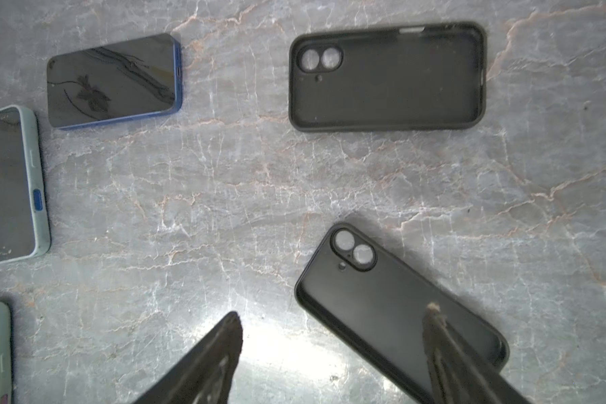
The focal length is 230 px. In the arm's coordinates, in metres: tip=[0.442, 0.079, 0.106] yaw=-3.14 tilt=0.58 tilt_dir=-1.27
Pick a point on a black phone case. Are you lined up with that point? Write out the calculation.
Black phone case: pixel (408, 79)
Where the gripper would land: (349, 271)
Error right in the image ~ 0.049 m
Error up in the image ~ 0.142 m
Image right, in the arm's axes = (cos(yaw), sin(yaw)) = (cos(-3.14), sin(-3.14)) = (-1.000, -0.002)
Image up, in the arm's axes = (-sin(yaw), cos(yaw)) = (0.002, -1.000)
Move = error right * image right + error up * image up = 0.049 * (-1.000, -0.002) + 0.142 * (0.002, -1.000) = (-0.049, -0.142) m
Goal = tip + move = (0.442, 0.079) + (-0.049, -0.142) = (0.393, -0.063) m
Distance to move = sqrt((-0.049)**2 + (-0.142)**2) = 0.150 m
Lined up (within 0.02 m)? 0.150 >= 0.02, so no
